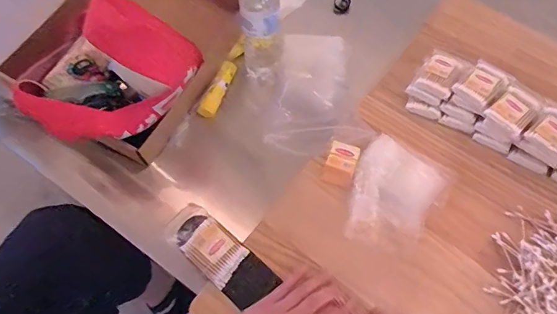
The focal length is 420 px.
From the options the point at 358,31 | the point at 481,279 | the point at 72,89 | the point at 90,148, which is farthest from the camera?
the point at 358,31

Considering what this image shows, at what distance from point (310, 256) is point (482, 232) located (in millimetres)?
245

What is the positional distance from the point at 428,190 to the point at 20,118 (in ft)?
2.41

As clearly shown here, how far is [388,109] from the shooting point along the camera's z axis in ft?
2.29

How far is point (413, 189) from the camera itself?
59.4 centimetres

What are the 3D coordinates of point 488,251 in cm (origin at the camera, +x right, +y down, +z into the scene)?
(29.2, 13.1, 56.8)

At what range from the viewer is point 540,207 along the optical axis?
626mm

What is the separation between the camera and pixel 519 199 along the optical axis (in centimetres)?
64.2

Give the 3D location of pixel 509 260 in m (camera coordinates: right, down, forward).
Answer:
(0.320, 0.142, 0.563)

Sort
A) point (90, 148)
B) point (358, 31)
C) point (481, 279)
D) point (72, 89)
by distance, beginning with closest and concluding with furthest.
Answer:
point (481, 279), point (72, 89), point (90, 148), point (358, 31)

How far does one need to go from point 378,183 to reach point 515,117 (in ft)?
0.76

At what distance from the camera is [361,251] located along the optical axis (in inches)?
23.11

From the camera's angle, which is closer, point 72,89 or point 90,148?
point 72,89

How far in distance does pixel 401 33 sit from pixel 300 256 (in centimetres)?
68.9

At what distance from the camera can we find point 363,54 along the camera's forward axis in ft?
3.44

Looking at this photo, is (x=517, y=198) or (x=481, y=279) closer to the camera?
(x=481, y=279)

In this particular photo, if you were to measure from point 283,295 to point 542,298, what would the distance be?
1.069ft

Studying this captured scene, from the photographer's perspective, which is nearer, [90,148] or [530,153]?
[530,153]

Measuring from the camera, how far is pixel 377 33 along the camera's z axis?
3.346ft

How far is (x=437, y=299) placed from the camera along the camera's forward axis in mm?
567

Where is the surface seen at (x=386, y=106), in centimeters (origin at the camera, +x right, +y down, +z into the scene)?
(18.7, -8.8, 69.9)

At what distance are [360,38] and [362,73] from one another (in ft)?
0.31

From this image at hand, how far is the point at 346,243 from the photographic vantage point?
0.59 metres
